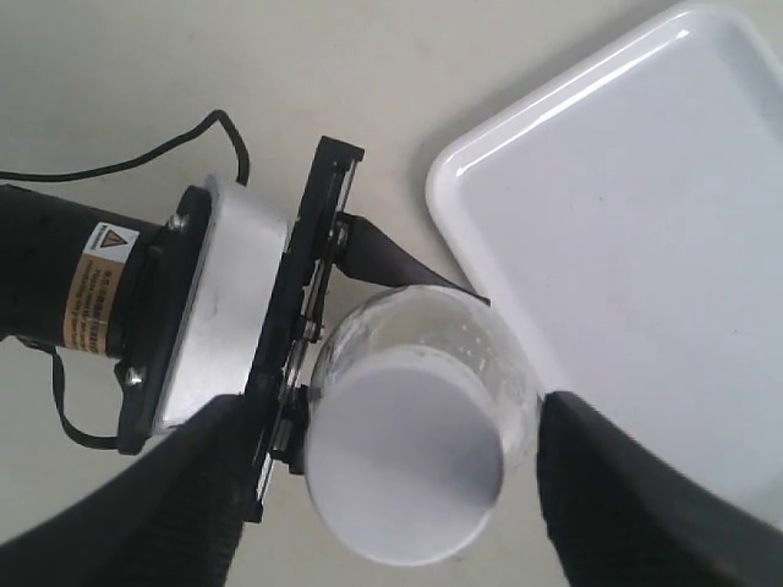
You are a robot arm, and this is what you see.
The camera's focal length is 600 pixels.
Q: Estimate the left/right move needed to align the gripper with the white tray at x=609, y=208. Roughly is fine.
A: right 122 millimetres
